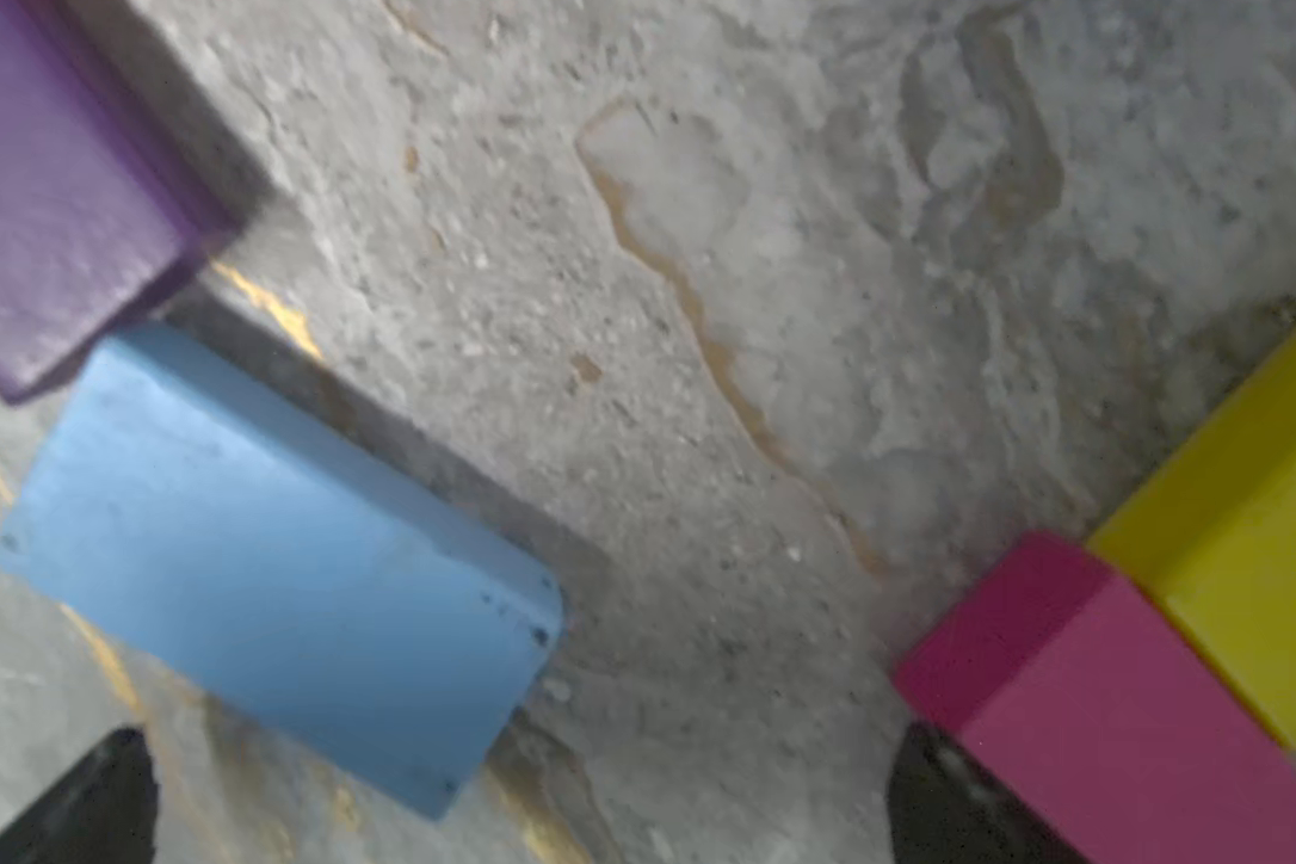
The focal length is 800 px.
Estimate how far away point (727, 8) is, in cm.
10.2
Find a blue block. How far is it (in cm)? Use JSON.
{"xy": [227, 536], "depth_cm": 9.1}
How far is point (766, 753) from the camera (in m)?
0.113
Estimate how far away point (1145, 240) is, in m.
0.106
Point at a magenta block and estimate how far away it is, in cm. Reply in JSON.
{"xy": [1062, 680], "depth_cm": 9.6}
